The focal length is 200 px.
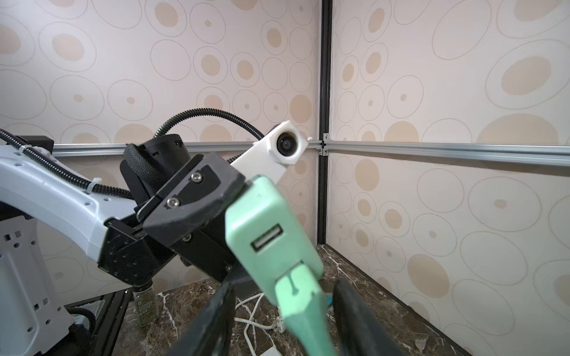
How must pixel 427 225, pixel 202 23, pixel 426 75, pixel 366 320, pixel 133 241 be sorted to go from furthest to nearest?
pixel 202 23 > pixel 427 225 > pixel 426 75 > pixel 133 241 > pixel 366 320

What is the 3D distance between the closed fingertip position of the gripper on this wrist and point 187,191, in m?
0.08

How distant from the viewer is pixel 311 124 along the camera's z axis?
2.767 ft

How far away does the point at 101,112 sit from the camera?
1.786ft

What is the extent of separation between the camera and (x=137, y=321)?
52.4cm

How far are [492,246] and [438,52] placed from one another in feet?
1.38

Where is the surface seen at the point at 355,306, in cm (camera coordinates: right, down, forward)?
(2.6, 4.5, 7.3)

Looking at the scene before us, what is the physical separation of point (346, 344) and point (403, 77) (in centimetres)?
64.3

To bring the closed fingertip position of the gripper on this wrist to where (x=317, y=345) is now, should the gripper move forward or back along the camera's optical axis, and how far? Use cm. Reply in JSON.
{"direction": "back", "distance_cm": 3.7}

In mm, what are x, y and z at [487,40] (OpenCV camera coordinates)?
(401, -252, 394)

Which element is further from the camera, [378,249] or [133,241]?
[378,249]

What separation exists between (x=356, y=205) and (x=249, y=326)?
19.78 inches

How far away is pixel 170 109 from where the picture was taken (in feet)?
2.01

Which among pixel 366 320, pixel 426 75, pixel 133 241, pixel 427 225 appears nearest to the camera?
pixel 366 320

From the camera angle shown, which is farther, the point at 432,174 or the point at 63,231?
the point at 432,174

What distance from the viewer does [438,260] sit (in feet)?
1.68

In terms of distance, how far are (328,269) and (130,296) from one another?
636 millimetres

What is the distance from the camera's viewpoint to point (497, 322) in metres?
0.42

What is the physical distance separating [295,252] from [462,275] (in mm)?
605

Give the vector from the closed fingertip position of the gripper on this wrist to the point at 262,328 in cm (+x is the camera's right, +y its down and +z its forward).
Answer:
(-5.5, 30.7, 40.6)

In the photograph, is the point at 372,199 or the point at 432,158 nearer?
the point at 432,158

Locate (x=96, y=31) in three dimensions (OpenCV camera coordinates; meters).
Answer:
(-0.489, -0.352, 0.517)

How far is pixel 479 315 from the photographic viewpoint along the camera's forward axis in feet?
1.47

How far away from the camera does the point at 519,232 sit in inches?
15.09

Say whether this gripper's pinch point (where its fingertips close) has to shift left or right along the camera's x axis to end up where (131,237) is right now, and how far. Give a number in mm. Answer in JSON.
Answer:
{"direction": "left", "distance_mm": 160}

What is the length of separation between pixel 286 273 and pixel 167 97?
0.69 m

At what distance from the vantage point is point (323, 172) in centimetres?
87.3
